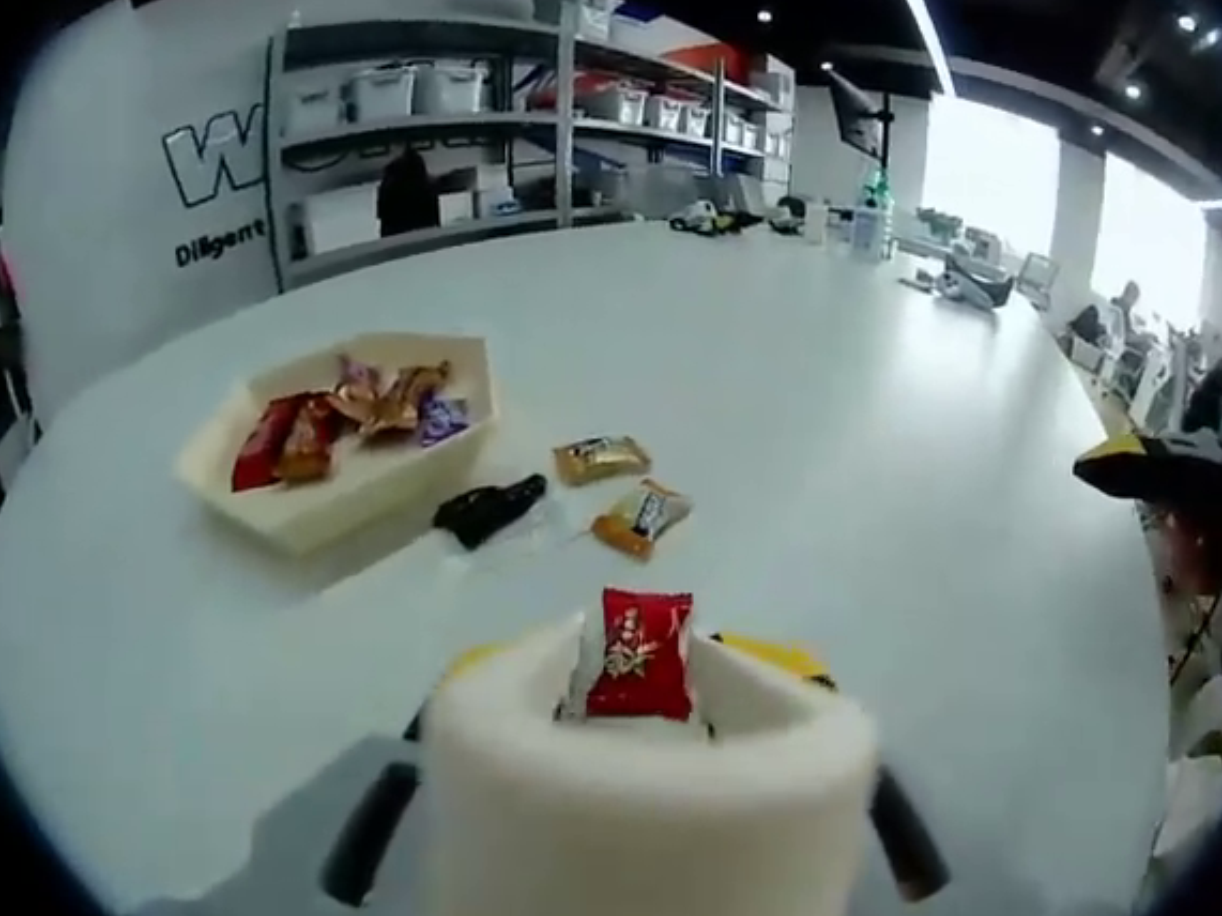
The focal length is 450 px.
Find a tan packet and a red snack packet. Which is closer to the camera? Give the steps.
Tan packet: at (602, 454), depth ≈ 21.4 cm
Red snack packet: at (638, 651), depth ≈ 13.8 cm
Depths: 13.8 < 21.4
Answer: red snack packet
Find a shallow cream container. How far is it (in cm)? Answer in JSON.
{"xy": [343, 444], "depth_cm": 21.9}
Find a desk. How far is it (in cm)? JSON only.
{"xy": [857, 418], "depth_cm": 27.3}
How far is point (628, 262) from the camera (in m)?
0.68
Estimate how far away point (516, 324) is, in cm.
40.6
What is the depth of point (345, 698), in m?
0.11
